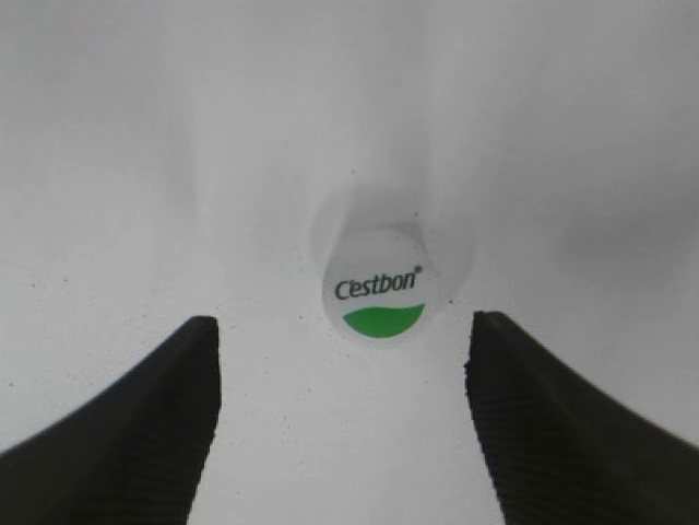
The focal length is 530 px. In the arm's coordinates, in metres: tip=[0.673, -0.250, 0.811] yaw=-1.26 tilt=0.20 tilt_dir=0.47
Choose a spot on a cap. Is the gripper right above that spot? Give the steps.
Cap: at (378, 280)
Where the gripper would land: (347, 337)
Offset right in the image ≈ 0.007 m
Offset up in the image ≈ 0.016 m
Image right, in the arm's axes = (cos(yaw), sin(yaw)) = (cos(-1.26), sin(-1.26)) = (0.306, -0.952)
Image up, in the arm's axes = (-sin(yaw), cos(yaw)) = (0.952, 0.306)
Move = offset right × image right + offset up × image up = 0.007 × (0.306, -0.952) + 0.016 × (0.952, 0.306) = (0.017, -0.002) m
Goal = tip + move = (0.673, -0.250) + (0.017, -0.002) = (0.690, -0.252) m
Distance to move = √(0.017² + (-0.002)²) = 0.017 m
Lined up (within 0.02 m)? 0.017 < 0.02, so yes
